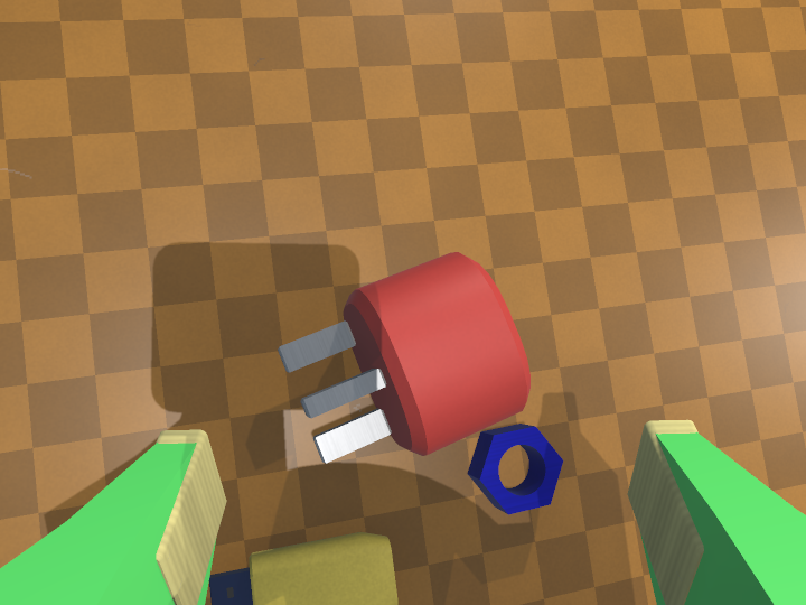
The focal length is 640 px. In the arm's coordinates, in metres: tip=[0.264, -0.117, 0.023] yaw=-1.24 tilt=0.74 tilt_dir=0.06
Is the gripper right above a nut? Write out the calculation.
Nut: at (535, 477)
Going straight down, the gripper lands at: (385, 442)
Gap right in the image ≈ 0.038 m
Gap up in the image ≈ -0.011 m
Image right, in the arm's axes = (cos(yaw), sin(yaw)) = (cos(-1.24), sin(-1.24)) = (0.325, -0.946)
Image up, in the arm's axes = (-sin(yaw), cos(yaw)) = (0.946, 0.325)
Move = gap right × image right + gap up × image up = 0.038 × (0.325, -0.946) + (-0.011) × (0.946, 0.325) = (0.002, -0.040) m
Goal = tip + move = (0.264, -0.117) + (0.002, -0.040) = (0.266, -0.157) m
Length of the move = √(0.002² + (-0.040)²) = 0.040 m
Lined up (within 0.02 m)? 0.040 ≥ 0.02, so no
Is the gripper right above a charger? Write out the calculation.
Charger: at (420, 359)
Going straight down, the gripper lands at: (385, 442)
Gap right in the image ≈ 0.000 m
Gap up in the image ≈ 0.019 m
Image right, in the arm's axes = (cos(yaw), sin(yaw)) = (cos(-1.24), sin(-1.24)) = (0.325, -0.946)
Image up, in the arm's axes = (-sin(yaw), cos(yaw)) = (0.946, 0.325)
Move = gap right × image right + gap up × image up = 0.000 × (0.325, -0.946) + 0.019 × (0.946, 0.325) = (0.018, 0.006) m
Goal = tip + move = (0.264, -0.117) + (0.018, 0.006) = (0.282, -0.111) m
Length of the move = √(0.018² + 0.006²) = 0.019 m
Lined up (within 0.02 m)? 0.019 < 0.02, so yes
